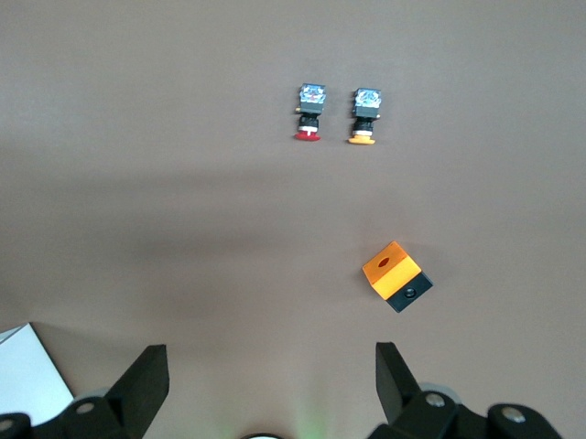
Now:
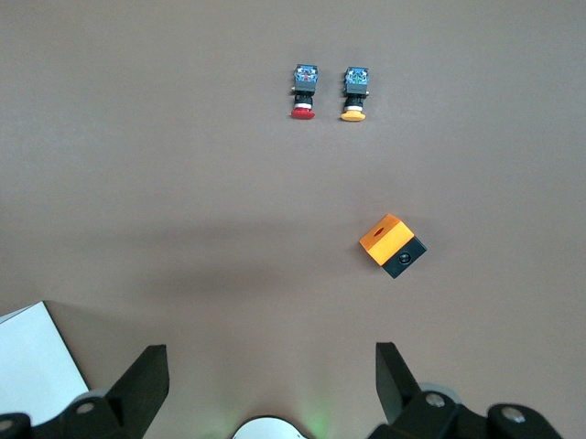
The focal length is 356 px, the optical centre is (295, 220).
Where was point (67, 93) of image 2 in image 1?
[48, 105]
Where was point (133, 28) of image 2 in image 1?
[120, 35]
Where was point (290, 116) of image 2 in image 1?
[294, 137]
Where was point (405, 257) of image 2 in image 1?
[410, 292]
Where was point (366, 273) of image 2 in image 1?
[368, 299]
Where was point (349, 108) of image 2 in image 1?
[358, 132]
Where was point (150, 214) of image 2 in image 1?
[142, 236]
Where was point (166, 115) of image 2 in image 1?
[158, 132]
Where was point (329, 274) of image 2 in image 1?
[329, 300]
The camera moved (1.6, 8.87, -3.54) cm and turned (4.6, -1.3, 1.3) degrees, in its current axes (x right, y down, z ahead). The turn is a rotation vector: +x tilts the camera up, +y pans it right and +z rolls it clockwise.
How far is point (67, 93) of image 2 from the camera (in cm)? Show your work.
Same point in image 1: (48, 105)
Lens distortion: small
Corrected for the turn = (48, 105) rotated by (-4.6, 1.3, -1.3) degrees = (63, 143)
Shift in y = 143 - 93 = 50 px
Pixels from centre = 143 - 220 = -77 px
Depth = (focal length * move down - pixels from centre * move ahead) / shift = (356 * 8.87 - (-77) * (-3.54)) / 50 = (3157.72 - 272.58) / 50 = 2885.14 / 50 = 57.7 cm
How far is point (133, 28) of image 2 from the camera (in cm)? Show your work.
Same point in image 1: (120, 35)
Lens distortion: small
Corrected for the turn = (120, 35) rotated by (-4.6, 1.3, -1.3) degrees = (132, 75)
Shift in y = 75 - 28 = 47 px
Pixels from centre = 75 - 220 = -145 px
Depth = (focal length * move down - pixels from centre * move ahead) / shift = (356 * 8.87 - (-145) * (-3.54)) / 47 = (3157.72 - 513.3) / 47 = 2644.42 / 47 = 56.3 cm
